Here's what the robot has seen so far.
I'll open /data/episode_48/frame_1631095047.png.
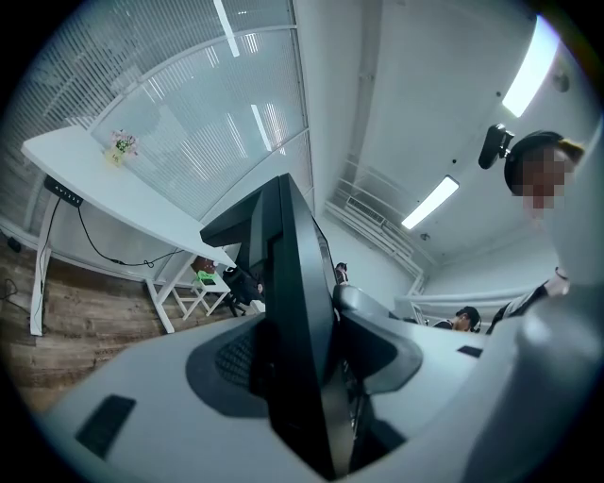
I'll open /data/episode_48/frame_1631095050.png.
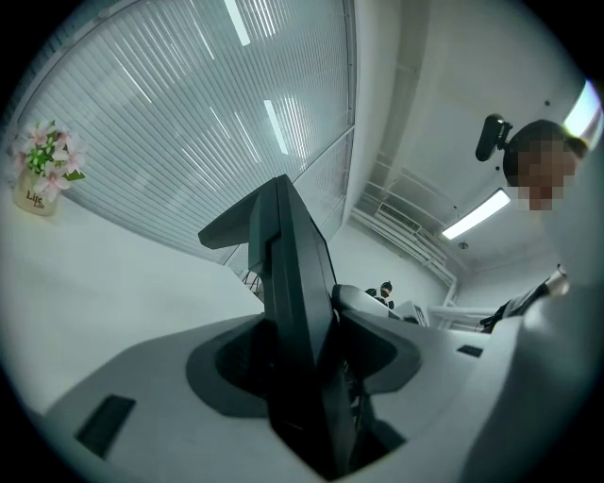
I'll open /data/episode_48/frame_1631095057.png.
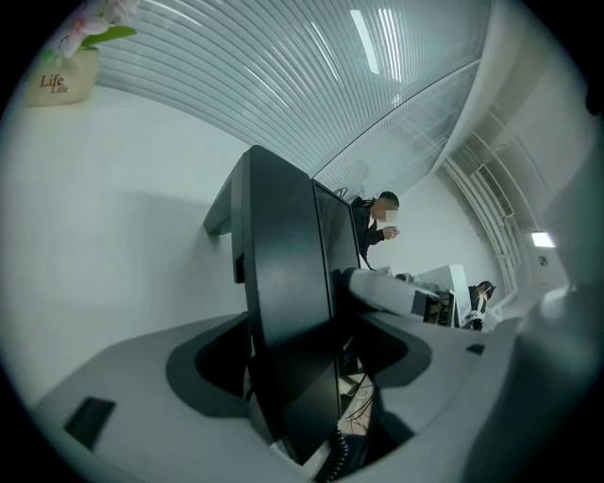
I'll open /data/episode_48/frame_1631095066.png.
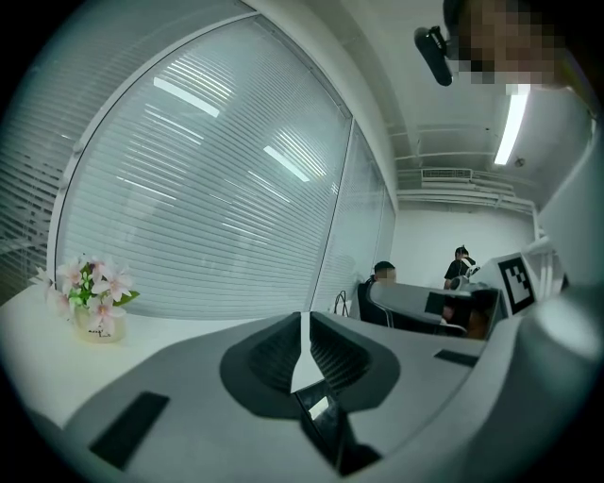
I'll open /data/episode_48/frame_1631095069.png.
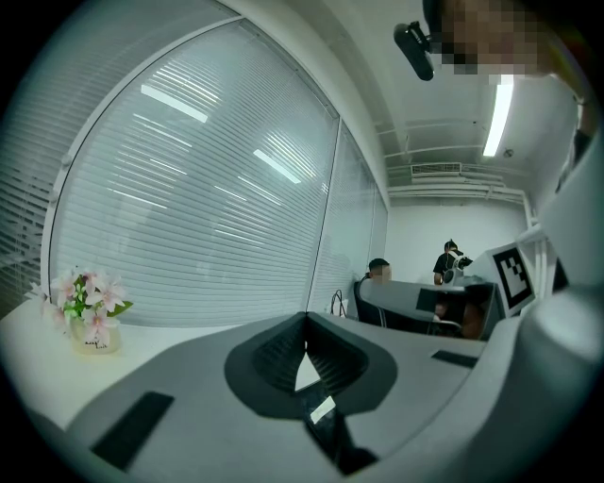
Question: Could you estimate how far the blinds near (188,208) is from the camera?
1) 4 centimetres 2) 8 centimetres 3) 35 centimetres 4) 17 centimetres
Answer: 3)

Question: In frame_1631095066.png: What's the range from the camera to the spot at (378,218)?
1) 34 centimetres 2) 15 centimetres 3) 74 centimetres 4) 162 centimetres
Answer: 4)

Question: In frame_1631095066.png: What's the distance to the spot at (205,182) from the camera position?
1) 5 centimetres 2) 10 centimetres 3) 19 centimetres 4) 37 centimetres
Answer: 4)

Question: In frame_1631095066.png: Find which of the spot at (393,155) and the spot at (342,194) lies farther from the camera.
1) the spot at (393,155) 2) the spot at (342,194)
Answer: 1)

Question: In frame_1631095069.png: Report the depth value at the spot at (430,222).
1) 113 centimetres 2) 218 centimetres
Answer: 2)

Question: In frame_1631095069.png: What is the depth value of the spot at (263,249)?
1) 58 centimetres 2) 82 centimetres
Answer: 1)

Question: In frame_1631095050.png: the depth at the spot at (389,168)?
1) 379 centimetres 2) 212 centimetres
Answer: 2)

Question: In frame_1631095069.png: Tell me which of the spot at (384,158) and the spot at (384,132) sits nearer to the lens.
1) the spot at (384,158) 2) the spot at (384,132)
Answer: 2)

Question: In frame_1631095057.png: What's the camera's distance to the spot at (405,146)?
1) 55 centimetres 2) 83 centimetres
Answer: 2)

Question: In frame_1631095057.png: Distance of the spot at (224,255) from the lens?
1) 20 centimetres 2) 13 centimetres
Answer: 1)

